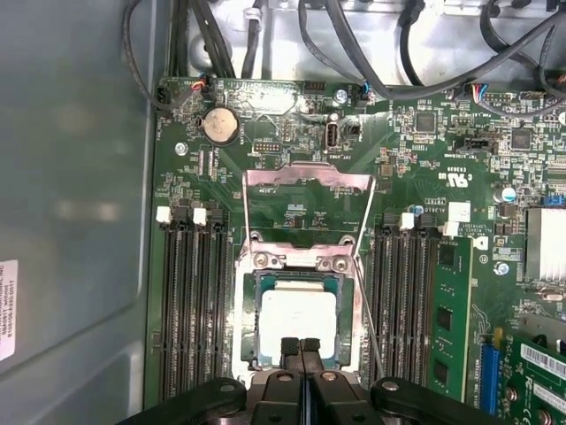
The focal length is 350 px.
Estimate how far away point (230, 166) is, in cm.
21.1
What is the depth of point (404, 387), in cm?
10.6
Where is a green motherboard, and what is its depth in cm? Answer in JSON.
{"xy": [411, 203], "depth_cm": 21.0}
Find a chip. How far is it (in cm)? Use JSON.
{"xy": [425, 119], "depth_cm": 21.0}
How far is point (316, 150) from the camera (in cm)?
21.1
